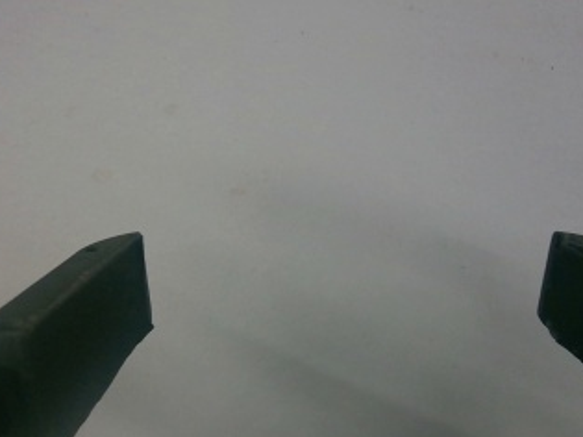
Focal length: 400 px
Who's closer to the camera, point (187, 187) or point (554, 423)?
1) point (187, 187)
2) point (554, 423)
2

Looking at this photo, what's the depth of point (396, 176)?
1) 6.3 inches
2) 10.4 inches
3) 17.2 inches
4) 28.6 inches
1

Q: distance between point (178, 80) and point (398, 402)?
1) 6.7 inches
2) 1.6 inches
3) 3.3 inches
1

which one is more distant point (369, 24) or point (398, 402)
1) point (369, 24)
2) point (398, 402)
1

distance camera point (178, 80)
1) 7.8 inches
2) 11.7 inches
1

Camera distance of point (409, 62)?
1) 11.8 inches
2) 7.6 inches
3) 4.9 inches
4) 18.3 inches
2

